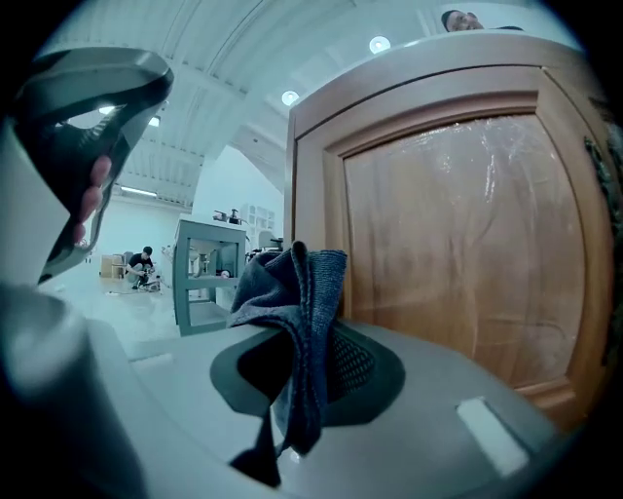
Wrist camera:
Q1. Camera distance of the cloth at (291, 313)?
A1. 7.4 centimeters

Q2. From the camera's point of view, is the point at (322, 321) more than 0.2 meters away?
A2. no

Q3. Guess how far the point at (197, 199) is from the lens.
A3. 237.5 centimeters

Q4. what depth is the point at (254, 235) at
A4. 390.6 centimeters

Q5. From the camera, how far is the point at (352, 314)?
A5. 11.3 centimeters

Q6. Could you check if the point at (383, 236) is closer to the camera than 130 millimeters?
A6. yes

